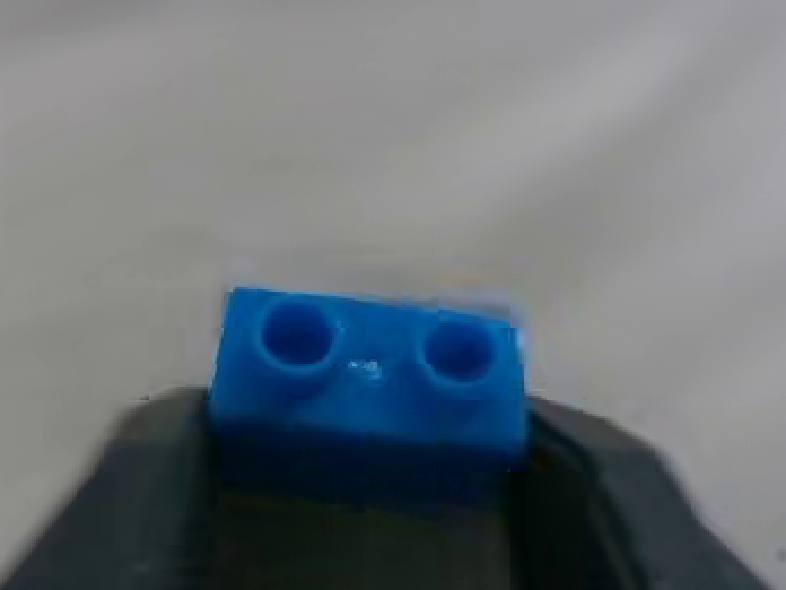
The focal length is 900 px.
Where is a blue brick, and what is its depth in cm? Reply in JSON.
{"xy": [346, 398], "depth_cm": 9.1}
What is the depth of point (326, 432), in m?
0.09
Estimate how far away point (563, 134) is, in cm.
13.5
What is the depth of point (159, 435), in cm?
8.9
